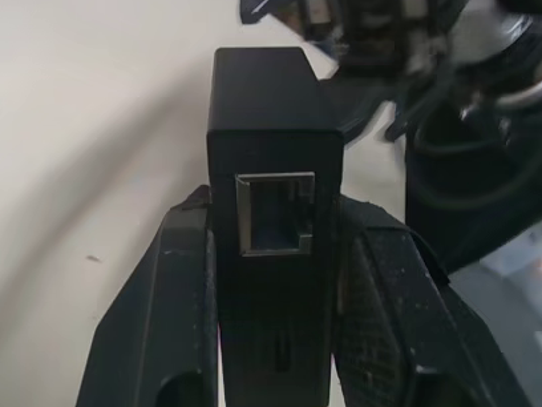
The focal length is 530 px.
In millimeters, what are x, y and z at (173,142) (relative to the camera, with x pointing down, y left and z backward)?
(-36, 58, -304)

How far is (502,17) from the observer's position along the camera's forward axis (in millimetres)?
185

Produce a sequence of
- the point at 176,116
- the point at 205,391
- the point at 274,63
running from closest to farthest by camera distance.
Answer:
the point at 205,391 → the point at 274,63 → the point at 176,116

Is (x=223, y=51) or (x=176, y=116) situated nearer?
(x=223, y=51)

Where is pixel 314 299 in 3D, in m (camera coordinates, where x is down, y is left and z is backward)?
(0.015, -0.007, -0.086)

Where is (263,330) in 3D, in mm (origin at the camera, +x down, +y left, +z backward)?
(21, 1, -90)

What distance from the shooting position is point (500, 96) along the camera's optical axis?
0.280 m

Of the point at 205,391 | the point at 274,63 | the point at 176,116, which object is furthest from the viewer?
the point at 176,116

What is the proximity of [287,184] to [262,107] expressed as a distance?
0.52 inches

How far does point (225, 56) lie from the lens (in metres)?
0.108

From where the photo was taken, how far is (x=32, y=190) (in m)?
0.218

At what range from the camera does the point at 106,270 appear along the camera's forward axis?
21.4 centimetres

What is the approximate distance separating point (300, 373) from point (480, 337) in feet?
0.121

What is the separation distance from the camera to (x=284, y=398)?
96mm

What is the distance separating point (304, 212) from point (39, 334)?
136 millimetres

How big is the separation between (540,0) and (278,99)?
0.127 metres

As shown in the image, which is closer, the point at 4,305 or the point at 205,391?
the point at 205,391

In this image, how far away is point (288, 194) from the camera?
3.15 inches

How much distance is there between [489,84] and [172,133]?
175mm

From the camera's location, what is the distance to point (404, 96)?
0.223 metres

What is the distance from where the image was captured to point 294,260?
0.084 metres

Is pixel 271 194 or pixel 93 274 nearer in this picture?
pixel 271 194

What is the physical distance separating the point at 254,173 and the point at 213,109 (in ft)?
0.039
